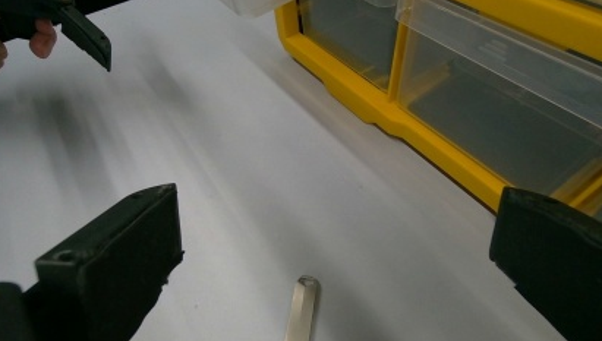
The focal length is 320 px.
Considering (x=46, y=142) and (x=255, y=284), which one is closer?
(x=255, y=284)

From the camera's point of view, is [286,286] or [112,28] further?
[112,28]

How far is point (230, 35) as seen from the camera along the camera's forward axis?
1.158 feet

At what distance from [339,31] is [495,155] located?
0.144m

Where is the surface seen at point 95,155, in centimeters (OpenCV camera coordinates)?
(-16.9, -1.2, 26.2)

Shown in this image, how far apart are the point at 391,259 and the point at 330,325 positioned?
0.051m

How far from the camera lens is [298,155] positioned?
0.791 ft

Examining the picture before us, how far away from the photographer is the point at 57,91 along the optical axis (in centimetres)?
32.0

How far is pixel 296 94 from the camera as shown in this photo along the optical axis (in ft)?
0.930

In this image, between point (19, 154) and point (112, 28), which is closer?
point (19, 154)

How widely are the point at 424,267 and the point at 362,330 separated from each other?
0.050 meters

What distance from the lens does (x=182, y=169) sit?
0.245m

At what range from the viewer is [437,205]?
8.07 inches

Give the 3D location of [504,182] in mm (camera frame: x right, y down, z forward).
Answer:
(117, 7, 181)

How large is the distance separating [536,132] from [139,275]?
6.90 inches

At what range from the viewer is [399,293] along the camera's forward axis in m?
0.175

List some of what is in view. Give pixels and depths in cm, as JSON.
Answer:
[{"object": "table", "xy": [175, 141], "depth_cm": 26.3}]

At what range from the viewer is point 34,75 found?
340 mm
